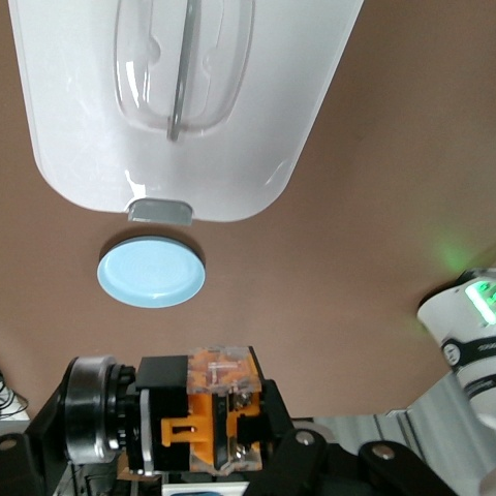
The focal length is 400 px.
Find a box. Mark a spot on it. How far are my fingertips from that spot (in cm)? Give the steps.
Where the fingertips would meet: at (167, 395), depth ≈ 16.4 cm
Box: at (89, 124), depth ≈ 33.6 cm
Forward = object depth - fingertip depth = 33.6 - 16.4 = 17.2 cm
Right of the fingertips ≈ -7.7 cm
Down from the fingertips ≈ -16.5 cm
Total distance = √(forward² + right² + down²) = √(17.2² + (-7.7)² + (-16.5)²) = 25.0 cm
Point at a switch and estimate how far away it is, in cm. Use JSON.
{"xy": [206, 414], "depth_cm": 12.0}
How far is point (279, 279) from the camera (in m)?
0.765
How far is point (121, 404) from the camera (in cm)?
12.5
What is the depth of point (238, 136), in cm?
35.1
